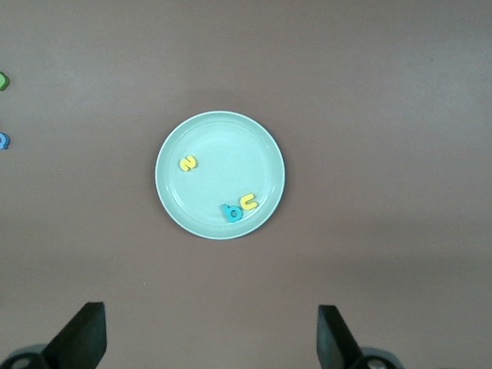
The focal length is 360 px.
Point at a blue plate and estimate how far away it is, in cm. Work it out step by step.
Position in the image: (237, 154)
Edge pixels: (162, 204), (277, 146)
Size in pixels = √((277 - 162)² + (204 - 146)²) = 129 px
Actual size ≈ 20.0 cm
Depth = focal length · actual size / size in pixels = 360 · 20.0 / 129 = 55.8 cm
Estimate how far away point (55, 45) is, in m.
0.556
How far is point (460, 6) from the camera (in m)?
0.543
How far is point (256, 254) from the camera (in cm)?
59.7
